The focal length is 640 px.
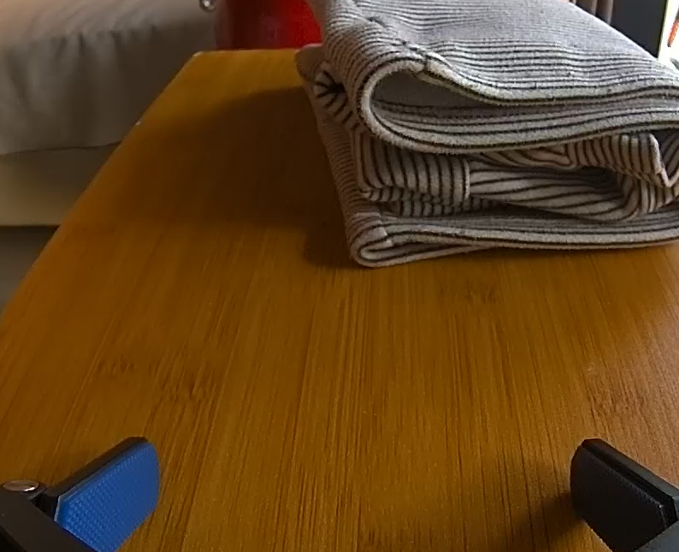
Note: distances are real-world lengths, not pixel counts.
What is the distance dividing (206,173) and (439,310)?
13.1 centimetres

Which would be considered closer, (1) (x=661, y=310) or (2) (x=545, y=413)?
(2) (x=545, y=413)

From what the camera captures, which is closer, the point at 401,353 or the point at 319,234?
the point at 401,353

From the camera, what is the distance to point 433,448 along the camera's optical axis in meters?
0.160

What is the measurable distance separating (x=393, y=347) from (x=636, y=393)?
74 mm

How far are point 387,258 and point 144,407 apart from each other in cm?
9.6

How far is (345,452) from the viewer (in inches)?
6.32

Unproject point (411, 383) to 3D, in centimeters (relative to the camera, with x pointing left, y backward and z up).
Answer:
(-2.0, -17.9, -3.0)

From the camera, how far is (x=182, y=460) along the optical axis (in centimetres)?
15.9

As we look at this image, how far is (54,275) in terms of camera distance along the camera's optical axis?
22.3cm

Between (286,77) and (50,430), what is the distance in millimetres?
268

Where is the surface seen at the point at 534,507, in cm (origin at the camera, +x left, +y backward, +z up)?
(-4.7, -14.4, -5.6)

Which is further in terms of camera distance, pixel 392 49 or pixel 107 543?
pixel 392 49

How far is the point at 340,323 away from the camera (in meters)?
0.199

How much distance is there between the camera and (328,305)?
206 mm

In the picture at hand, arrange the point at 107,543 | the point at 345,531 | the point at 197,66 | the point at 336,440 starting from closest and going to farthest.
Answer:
the point at 107,543
the point at 345,531
the point at 336,440
the point at 197,66

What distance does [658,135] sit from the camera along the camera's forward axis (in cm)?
20.1

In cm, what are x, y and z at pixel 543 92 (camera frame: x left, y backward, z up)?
(-6.5, -19.2, 5.9)

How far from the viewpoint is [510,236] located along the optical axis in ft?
0.702

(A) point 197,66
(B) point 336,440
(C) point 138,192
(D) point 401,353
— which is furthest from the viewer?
(A) point 197,66

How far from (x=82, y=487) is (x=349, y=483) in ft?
0.232

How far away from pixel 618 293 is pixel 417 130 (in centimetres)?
8.9

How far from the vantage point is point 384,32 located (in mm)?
191
